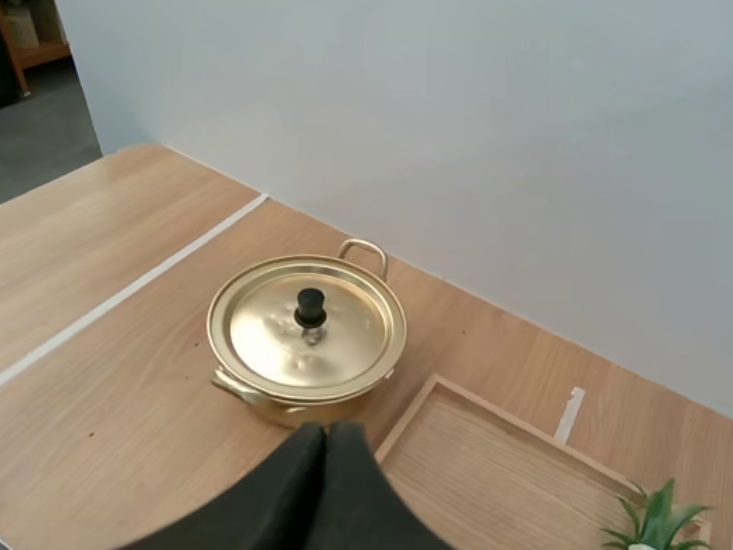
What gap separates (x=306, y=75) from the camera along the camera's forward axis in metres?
0.589

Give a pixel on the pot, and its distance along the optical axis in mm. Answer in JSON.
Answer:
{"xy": [307, 337], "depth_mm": 461}

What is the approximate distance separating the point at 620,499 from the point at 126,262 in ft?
1.769

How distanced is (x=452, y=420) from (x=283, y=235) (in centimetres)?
31.3

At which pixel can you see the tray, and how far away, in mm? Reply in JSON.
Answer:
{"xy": [503, 481], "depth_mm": 450}

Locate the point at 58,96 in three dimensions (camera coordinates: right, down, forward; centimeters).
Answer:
(-120.8, -70.1, 222.5)

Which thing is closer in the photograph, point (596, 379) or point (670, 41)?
point (670, 41)

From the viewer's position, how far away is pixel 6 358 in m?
0.503

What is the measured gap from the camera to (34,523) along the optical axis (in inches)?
15.70

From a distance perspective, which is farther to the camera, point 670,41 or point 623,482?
point 623,482

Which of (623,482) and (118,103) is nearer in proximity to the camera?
(623,482)

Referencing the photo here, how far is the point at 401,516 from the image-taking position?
74mm

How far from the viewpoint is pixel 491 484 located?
17.59 inches

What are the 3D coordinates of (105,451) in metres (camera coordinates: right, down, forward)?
(-0.210, 0.143, 0.445)

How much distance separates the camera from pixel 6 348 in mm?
511

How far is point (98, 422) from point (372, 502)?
1.497 feet

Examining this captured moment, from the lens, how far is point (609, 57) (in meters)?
0.422

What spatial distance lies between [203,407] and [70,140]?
1870mm

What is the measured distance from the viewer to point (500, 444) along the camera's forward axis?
1.559 feet
